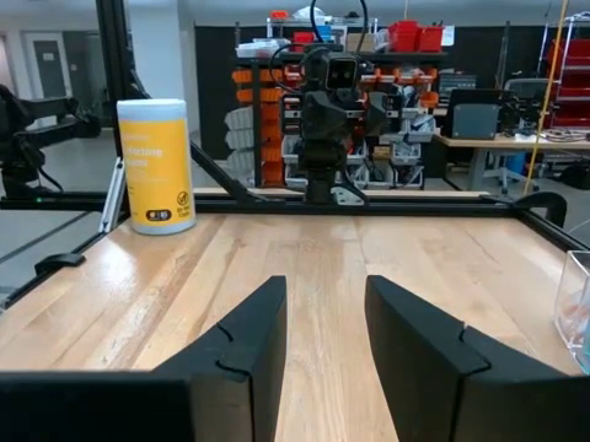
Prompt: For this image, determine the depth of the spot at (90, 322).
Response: 416 millimeters

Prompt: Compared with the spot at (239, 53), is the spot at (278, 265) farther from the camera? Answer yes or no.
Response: no

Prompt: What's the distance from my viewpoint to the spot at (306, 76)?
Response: 612 millimeters

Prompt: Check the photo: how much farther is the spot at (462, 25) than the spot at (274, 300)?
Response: 4498 millimeters

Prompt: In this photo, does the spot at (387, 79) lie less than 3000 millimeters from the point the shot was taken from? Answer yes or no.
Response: yes

